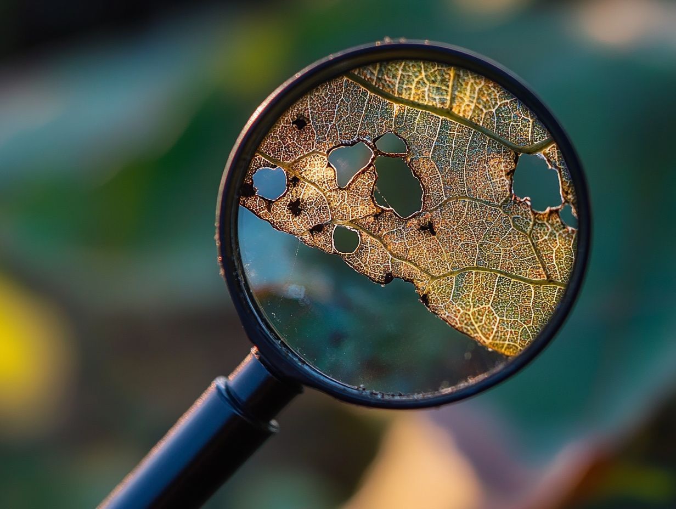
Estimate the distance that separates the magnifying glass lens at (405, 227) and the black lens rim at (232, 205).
about 2.8 centimeters

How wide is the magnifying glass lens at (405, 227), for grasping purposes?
about 5.5 centimeters

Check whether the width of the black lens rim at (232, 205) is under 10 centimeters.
yes

